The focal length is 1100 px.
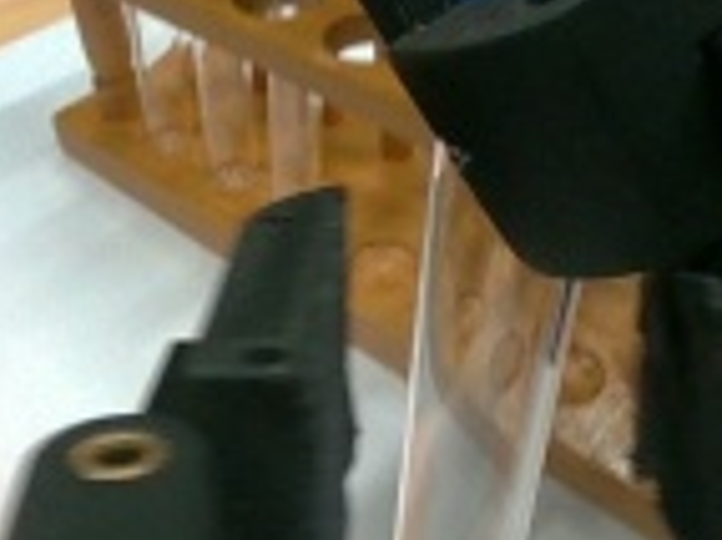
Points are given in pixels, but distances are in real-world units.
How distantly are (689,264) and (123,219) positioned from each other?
27.9 centimetres

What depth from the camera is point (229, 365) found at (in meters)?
0.078

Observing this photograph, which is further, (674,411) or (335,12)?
(335,12)

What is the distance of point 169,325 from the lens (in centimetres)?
30.4

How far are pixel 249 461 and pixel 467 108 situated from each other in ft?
0.096

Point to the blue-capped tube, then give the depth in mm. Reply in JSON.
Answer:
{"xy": [477, 471], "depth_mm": 99}

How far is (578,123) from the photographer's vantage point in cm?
7.4

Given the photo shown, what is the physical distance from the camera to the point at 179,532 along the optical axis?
0.210ft

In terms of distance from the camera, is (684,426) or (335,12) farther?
(335,12)

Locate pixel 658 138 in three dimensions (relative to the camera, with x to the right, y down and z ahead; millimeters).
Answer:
(21, -9, 75)

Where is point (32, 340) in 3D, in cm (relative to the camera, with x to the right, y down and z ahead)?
(-9.0, 1.9, 30.5)

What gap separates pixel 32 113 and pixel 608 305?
22.2 centimetres

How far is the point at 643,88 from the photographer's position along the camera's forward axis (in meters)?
0.073

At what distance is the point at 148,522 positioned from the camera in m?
0.065

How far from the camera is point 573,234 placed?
83 millimetres

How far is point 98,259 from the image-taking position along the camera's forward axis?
1.074 ft

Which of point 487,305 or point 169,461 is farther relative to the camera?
point 487,305
